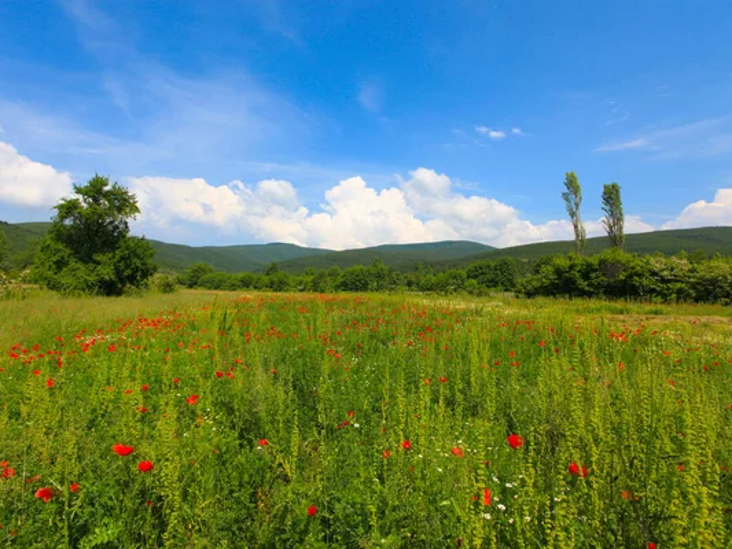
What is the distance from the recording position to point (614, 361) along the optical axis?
6375mm

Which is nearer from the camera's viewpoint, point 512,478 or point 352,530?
point 352,530

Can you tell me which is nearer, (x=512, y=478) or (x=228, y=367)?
(x=512, y=478)

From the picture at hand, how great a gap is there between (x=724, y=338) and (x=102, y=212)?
31862 millimetres

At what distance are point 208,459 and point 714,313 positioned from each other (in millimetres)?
22941

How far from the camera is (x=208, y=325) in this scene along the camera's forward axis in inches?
320

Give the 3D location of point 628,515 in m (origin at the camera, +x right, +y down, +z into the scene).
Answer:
(1.58, 1.46, 2.11)

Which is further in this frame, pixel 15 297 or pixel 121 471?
pixel 15 297

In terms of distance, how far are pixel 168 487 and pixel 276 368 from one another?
10.5 ft

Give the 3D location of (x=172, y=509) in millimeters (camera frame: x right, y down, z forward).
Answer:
(-1338, 1630, 2340)

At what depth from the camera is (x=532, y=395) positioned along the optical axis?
4370mm

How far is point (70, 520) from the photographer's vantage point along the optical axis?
6.96 ft

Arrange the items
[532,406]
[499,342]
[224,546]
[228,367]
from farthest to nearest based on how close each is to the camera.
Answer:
[499,342] > [228,367] > [532,406] > [224,546]

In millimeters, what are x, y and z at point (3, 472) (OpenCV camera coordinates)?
(-2467, 1354, 2280)

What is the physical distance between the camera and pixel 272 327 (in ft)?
27.4

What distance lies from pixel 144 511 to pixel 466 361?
496cm

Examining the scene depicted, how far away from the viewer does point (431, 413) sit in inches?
155

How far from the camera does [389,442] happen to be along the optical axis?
9.70 feet

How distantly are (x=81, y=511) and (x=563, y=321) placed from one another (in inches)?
379

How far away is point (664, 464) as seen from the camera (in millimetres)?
2505

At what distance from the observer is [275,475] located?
280 cm

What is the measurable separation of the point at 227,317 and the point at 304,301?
17.0 ft

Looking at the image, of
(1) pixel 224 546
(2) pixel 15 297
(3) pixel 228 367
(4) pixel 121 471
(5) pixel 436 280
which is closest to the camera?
(1) pixel 224 546
